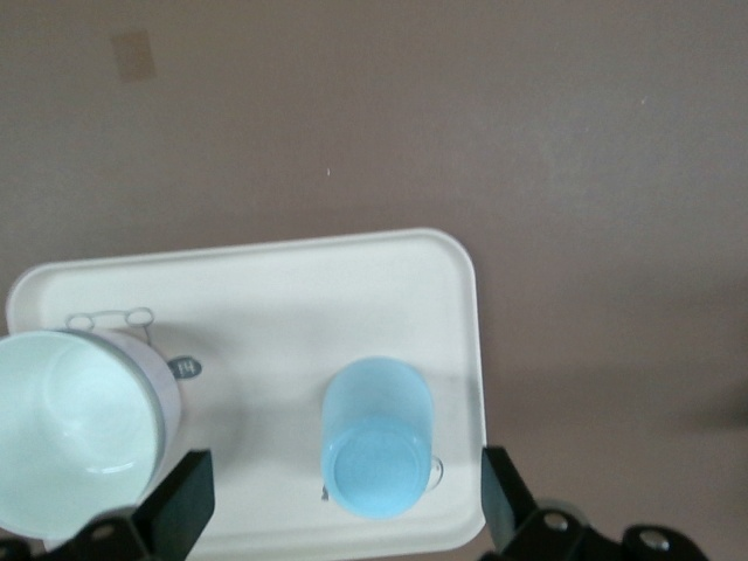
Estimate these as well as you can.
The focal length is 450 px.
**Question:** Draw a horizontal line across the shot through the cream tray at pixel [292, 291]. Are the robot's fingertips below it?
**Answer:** Yep.

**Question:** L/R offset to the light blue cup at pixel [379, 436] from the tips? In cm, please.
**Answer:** Right 1.1 cm.

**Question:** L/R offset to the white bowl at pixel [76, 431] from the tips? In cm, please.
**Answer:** Left 18.8 cm.

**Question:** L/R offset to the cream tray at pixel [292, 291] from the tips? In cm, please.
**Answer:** Left 4.6 cm.

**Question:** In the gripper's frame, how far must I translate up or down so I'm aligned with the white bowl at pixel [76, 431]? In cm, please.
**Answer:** Down 4.5 cm.

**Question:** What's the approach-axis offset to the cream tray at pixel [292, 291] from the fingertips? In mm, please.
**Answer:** 142 mm.

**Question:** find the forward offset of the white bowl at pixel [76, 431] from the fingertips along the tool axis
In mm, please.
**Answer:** 127 mm.

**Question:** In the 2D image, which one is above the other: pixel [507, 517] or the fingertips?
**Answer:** The fingertips.

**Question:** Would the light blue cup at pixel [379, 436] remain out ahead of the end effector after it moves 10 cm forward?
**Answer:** Nope.

